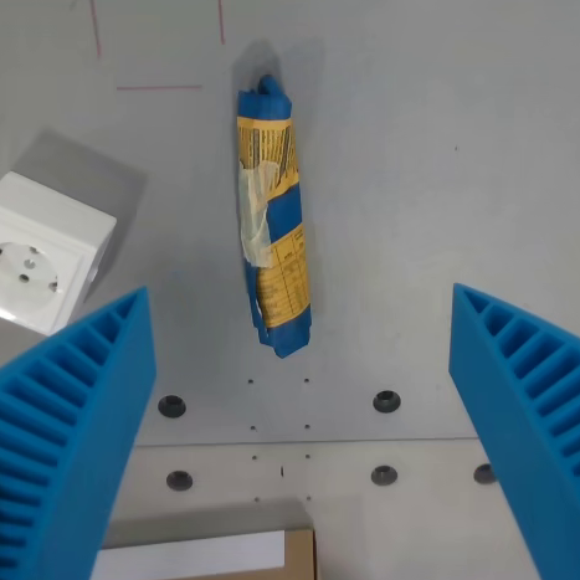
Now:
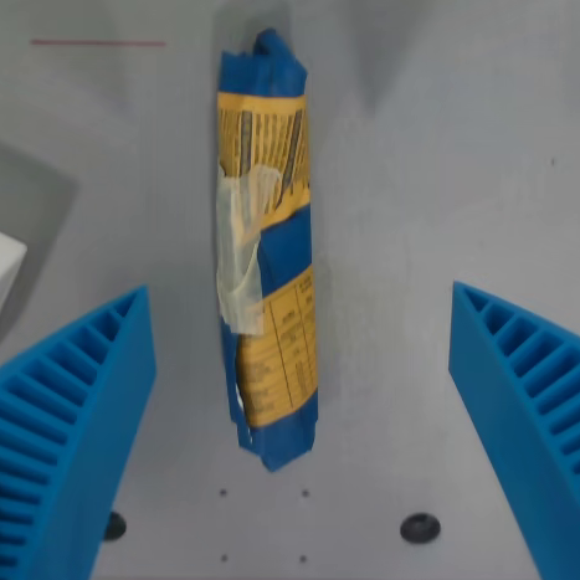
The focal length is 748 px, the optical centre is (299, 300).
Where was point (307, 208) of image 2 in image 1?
[297, 185]
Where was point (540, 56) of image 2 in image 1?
[441, 81]
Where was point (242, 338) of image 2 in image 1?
[259, 269]
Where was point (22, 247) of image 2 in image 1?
[114, 220]
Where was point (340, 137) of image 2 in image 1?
[316, 138]
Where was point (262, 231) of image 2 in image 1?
[269, 201]
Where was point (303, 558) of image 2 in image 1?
[307, 426]
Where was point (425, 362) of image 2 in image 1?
[381, 284]
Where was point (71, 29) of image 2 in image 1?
[143, 79]
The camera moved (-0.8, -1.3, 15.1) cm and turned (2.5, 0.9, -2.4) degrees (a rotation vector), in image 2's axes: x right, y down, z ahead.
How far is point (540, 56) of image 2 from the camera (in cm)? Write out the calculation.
Same point in image 1: (441, 81)
Lens distortion: small
Without the rotation = (441, 81) rotated by (-2.5, -0.9, 2.4) degrees = (436, 122)
Shift in x = 436 - 540 = -104 px
Pixels from centre = 436 - 299 = 137 px
Depth = (focal length * move right - pixels from centre * move ahead) / shift = (748 * (-0.8) - 137 * 15.1) / (-104) = (-598.4 - 2068.7) / (-104) = -2667.1 / (-104) = 25.6 cm
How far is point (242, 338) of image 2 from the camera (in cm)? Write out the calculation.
Same point in image 1: (259, 269)
Lens distortion: small
Without the rotation = (259, 269) rotated by (-2.5, -0.9, 2.4) degrees = (248, 300)
Shift in y = 300 - 338 = -38 px
Pixels from centre = 300 - 300 = 0 px
Depth = (focal length * move down - pixels from centre * move ahead) / shift = (748 * (-1.3) - 0 * 15.1) / (-38) = (-972.4 - 0) / (-38) = -972.4 / (-38) = 25.6 cm
